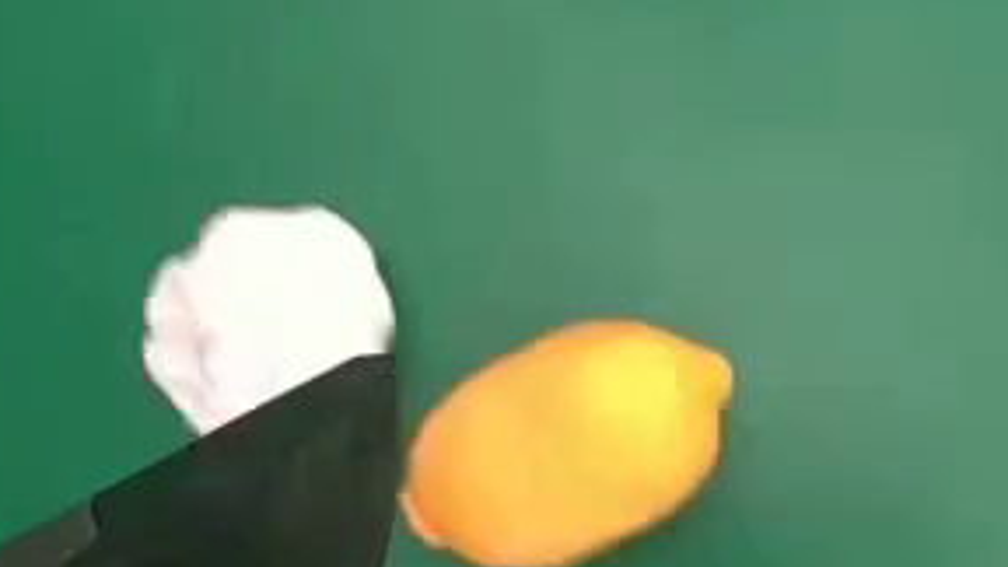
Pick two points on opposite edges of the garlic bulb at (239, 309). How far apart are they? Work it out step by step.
True span ≈ 5.6 cm
Endpoints: (145, 351), (372, 251)
Span in the image = √((372 − 145)² + (351 − 251)²) = 248 px
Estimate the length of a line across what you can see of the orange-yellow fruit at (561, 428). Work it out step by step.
True span ≈ 4.8 cm
Endpoints: (522, 348), (619, 543)
Span in the image = √((619 − 522)² + (543 − 348)²) = 218 px
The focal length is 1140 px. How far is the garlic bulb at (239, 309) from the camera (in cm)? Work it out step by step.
Depth = focal length × true span / span in the image = 1140 × 5.6 / 248 = 25.7 cm
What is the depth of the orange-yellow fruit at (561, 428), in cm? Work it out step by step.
Depth = focal length × true span / span in the image = 1140 × 4.8 / 218 = 25.1 cm
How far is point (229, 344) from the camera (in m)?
0.257
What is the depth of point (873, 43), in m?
0.309
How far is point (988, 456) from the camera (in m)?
0.283
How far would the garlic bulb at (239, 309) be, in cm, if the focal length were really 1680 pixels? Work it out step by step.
Depth = focal length × true span / span in the image = 1680 × 5.6 / 248 = 37.9 cm
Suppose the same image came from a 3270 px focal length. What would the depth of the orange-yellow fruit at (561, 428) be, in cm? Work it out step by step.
Depth = focal length × true span / span in the image = 3270 × 4.8 / 218 = 72.0 cm
